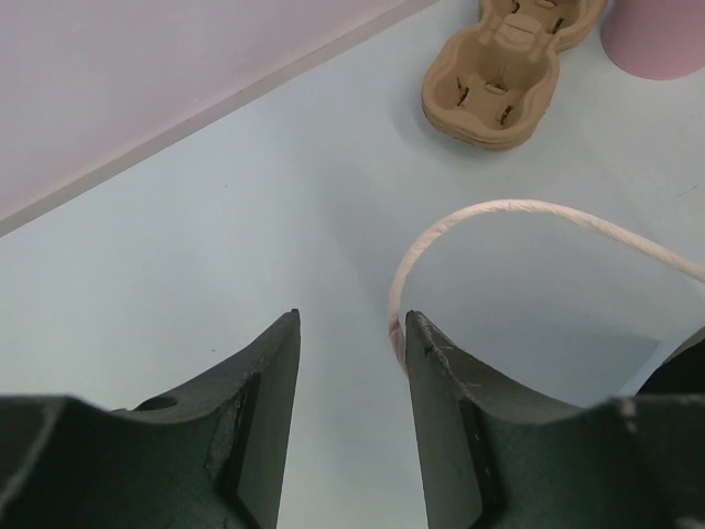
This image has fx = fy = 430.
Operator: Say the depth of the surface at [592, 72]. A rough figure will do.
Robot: 42 centimetres
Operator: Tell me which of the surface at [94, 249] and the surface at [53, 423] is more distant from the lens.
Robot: The surface at [94, 249]
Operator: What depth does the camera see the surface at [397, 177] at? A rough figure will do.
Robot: 43 centimetres
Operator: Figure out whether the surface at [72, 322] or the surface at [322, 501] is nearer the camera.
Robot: The surface at [322, 501]
